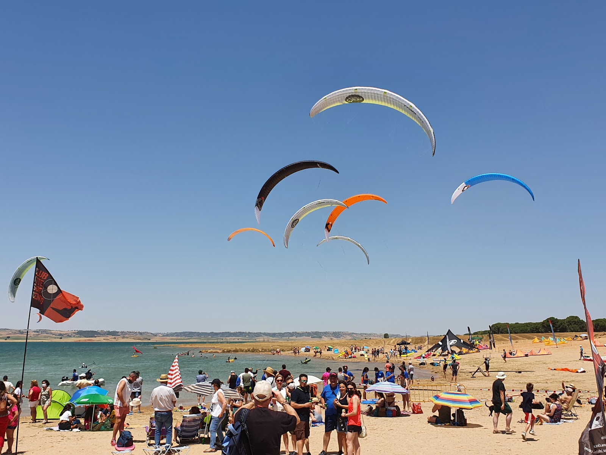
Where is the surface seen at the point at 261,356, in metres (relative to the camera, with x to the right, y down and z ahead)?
(-7.03, 22.07, 70.06)

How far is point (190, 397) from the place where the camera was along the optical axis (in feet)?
76.0

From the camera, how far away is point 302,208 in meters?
17.5

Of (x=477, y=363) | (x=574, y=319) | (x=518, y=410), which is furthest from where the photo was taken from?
(x=574, y=319)

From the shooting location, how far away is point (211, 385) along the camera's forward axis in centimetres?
1025

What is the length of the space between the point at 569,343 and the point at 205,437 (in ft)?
160

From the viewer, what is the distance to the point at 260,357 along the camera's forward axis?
66.9m

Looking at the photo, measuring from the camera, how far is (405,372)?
19203 mm

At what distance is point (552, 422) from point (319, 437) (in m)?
6.61

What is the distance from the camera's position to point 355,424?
7.36m

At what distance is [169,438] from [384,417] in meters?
7.18

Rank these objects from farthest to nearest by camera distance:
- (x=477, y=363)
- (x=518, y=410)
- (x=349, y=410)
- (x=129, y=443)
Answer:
1. (x=477, y=363)
2. (x=518, y=410)
3. (x=129, y=443)
4. (x=349, y=410)

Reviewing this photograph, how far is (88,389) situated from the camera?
455 inches

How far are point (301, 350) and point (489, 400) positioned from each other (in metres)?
60.4

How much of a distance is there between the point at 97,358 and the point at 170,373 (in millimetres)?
76326

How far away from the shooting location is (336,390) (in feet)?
26.4

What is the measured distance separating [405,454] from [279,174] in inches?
383

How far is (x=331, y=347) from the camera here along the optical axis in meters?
74.6

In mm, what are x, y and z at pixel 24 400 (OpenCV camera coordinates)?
(-14194, 8829, 20859)

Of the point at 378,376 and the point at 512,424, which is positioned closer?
the point at 512,424

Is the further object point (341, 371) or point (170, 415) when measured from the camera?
point (341, 371)

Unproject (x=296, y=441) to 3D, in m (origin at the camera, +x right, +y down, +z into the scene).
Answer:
(-0.11, 3.93, 7.52)

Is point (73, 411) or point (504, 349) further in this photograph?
point (504, 349)
